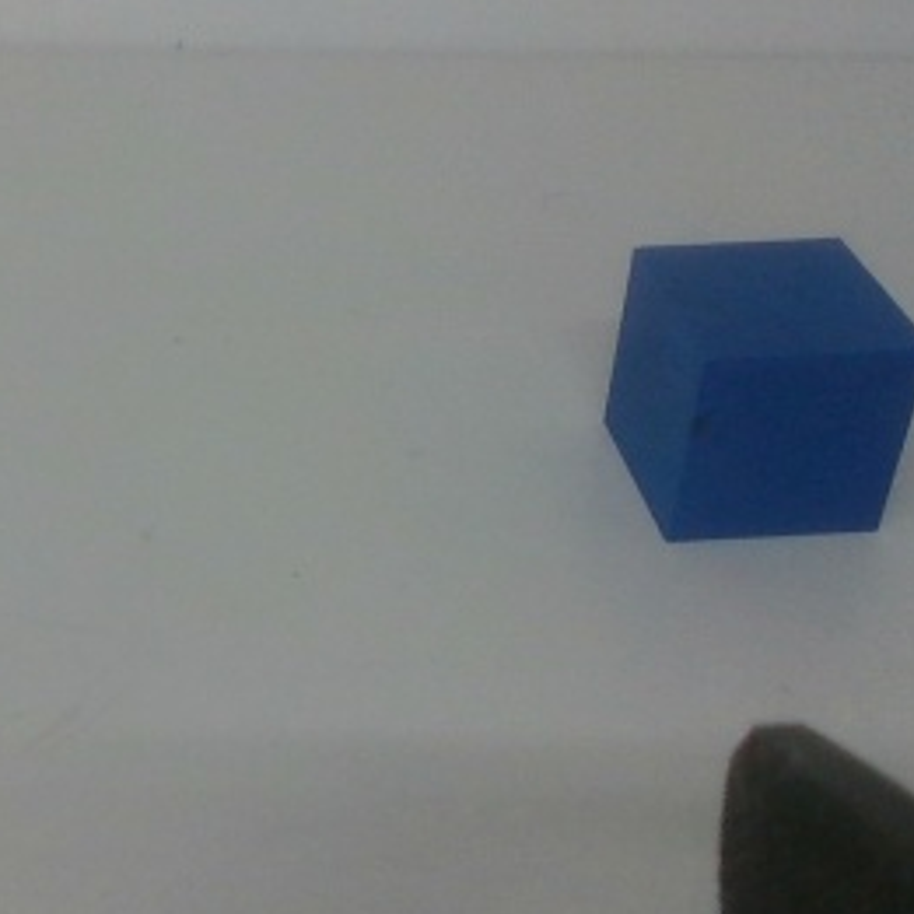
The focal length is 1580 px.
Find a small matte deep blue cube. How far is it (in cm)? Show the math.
Pixel: (772, 358)
Edge pixels: (762, 241), (775, 532)
Apparent size = √((775 − 762)² + (532 − 241)²) = 291 px
Actual size ≈ 6.8 cm
Distance = focal length × actual size ÷ apparent size = 1580 × 6.8 ÷ 291 = 36.9 cm
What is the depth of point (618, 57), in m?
0.613
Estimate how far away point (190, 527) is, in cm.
37.4
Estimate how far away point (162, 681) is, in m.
0.331
